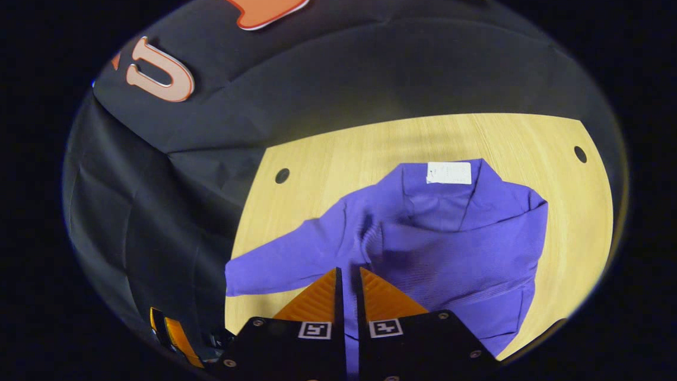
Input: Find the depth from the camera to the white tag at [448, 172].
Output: 0.322 metres
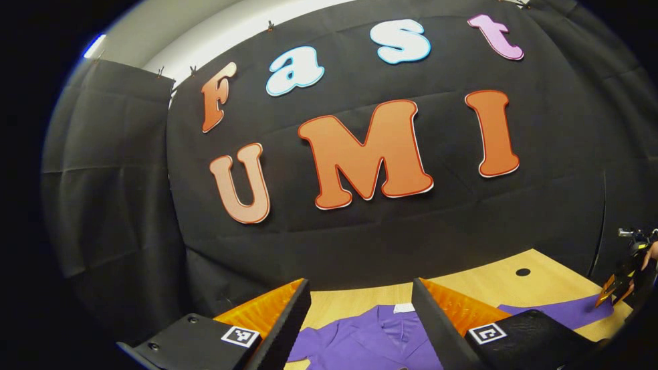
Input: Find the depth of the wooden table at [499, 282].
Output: 0.456 metres
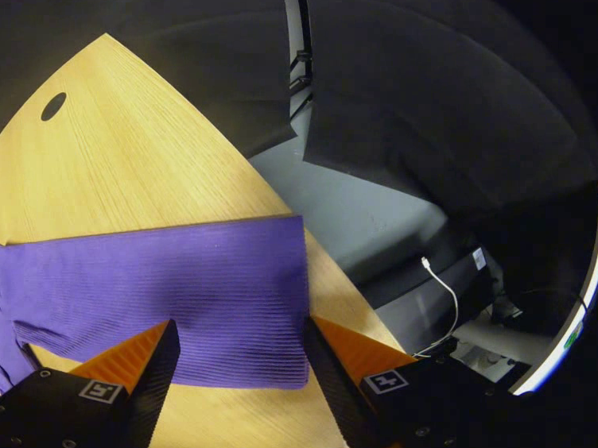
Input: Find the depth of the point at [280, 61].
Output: 0.529 metres
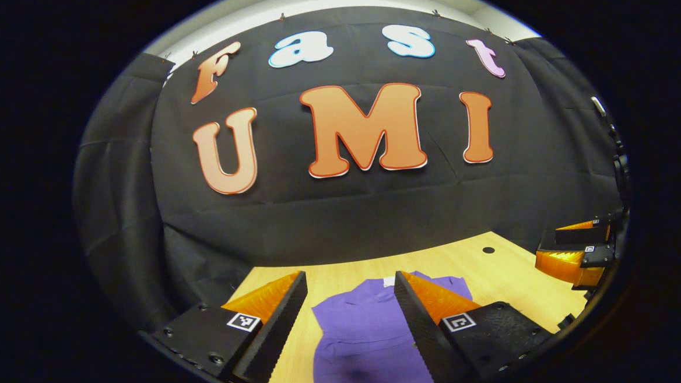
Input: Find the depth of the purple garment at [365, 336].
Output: 0.297 metres
